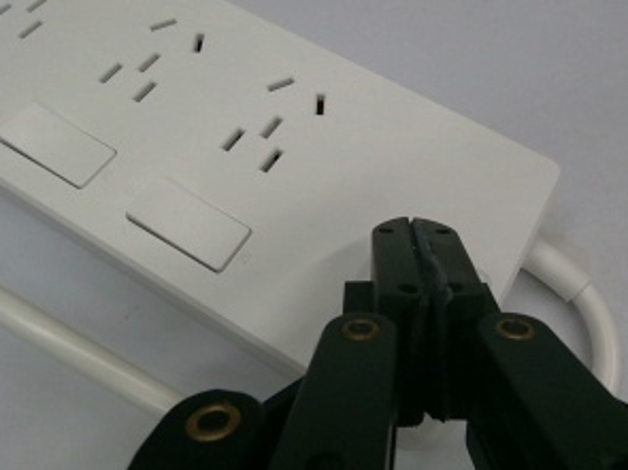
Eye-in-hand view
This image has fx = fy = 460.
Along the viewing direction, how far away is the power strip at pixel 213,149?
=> ~12 centimeters.
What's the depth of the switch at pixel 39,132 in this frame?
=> ~12 centimeters.
